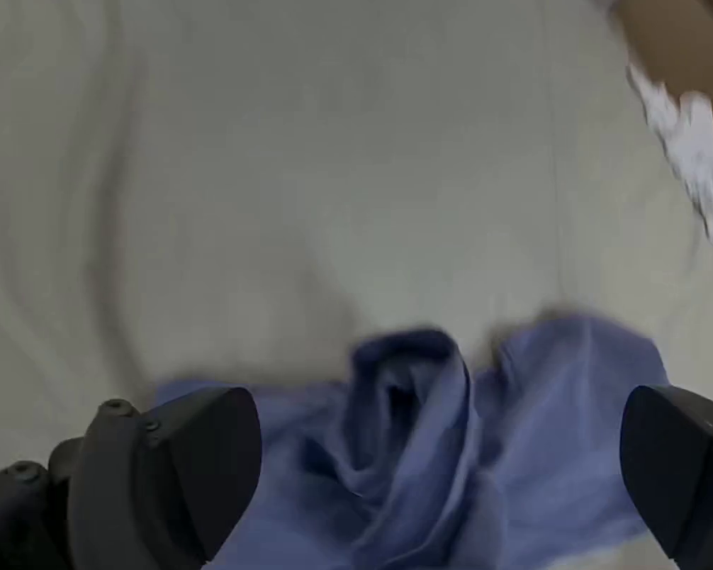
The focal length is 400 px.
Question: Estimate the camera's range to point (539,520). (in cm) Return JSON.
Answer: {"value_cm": 22.4}

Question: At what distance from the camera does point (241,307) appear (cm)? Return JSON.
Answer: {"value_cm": 22.3}

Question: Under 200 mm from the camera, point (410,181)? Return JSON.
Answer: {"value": false}

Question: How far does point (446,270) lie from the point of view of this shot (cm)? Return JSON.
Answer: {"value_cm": 27.1}

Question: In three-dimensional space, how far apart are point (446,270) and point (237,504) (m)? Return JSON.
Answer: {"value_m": 0.213}

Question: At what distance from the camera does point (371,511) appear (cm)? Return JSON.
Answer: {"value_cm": 19.7}

